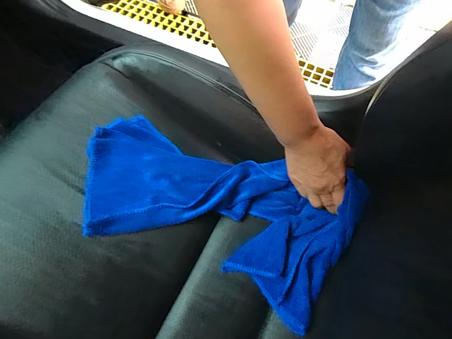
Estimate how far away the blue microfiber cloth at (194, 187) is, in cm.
36.1
